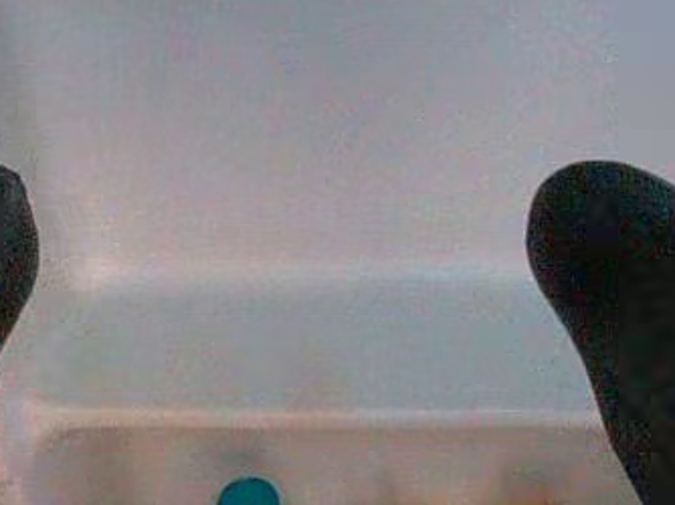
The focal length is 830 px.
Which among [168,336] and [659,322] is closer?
[659,322]

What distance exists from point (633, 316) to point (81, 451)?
0.851ft

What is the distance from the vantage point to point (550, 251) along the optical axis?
0.11 metres

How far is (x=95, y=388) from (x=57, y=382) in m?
0.01

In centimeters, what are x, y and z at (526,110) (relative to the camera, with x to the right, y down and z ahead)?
(5.7, -4.4, 25.7)

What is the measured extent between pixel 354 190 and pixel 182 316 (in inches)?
2.86

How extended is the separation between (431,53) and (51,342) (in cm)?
15.3

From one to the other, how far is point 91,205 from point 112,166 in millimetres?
17

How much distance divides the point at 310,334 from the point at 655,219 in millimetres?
197

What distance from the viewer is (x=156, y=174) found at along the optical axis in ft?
0.87

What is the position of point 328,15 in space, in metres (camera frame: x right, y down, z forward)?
(-0.003, -0.068, 0.233)

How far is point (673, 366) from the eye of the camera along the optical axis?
84 mm

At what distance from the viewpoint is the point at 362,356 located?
0.28 m

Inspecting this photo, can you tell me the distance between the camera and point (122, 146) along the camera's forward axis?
257 mm

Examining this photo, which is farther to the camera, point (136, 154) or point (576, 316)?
point (136, 154)

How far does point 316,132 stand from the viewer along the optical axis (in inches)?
10.16

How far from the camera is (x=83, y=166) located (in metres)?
0.26

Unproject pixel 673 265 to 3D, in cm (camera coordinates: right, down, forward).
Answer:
(3.2, 0.1, 8.4)

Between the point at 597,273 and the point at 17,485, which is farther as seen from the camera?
the point at 17,485

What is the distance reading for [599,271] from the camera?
0.10 metres

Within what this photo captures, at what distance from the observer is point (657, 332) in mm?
86
